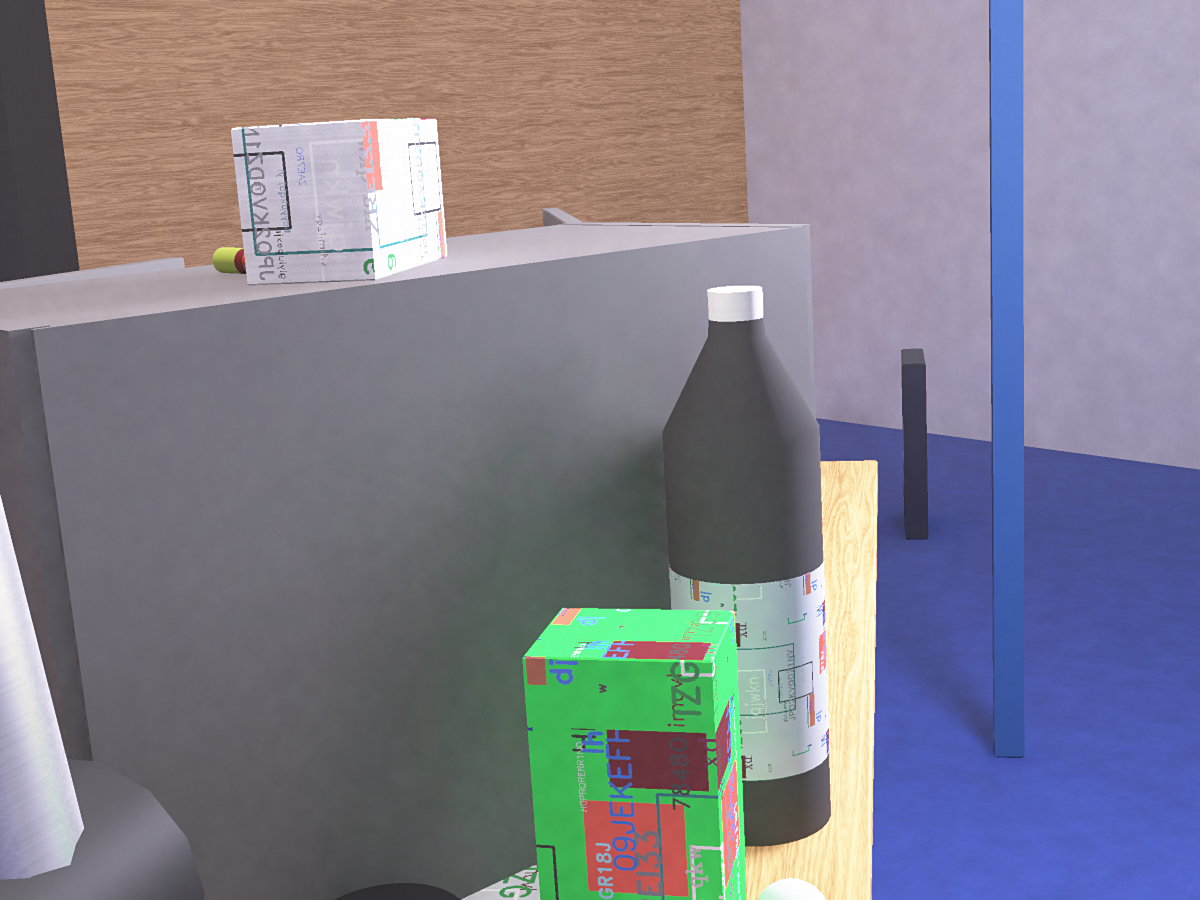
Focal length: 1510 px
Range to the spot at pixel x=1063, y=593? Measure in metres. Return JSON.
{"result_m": 3.21}

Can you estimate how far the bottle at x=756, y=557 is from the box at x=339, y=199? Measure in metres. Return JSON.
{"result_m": 0.29}

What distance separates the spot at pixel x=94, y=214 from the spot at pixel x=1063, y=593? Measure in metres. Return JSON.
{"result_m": 2.47}

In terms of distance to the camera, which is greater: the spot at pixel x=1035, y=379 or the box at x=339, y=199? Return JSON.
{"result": "spot at pixel x=1035, y=379"}

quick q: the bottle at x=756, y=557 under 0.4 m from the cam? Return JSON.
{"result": false}

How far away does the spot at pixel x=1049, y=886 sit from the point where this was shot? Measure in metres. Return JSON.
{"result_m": 2.02}

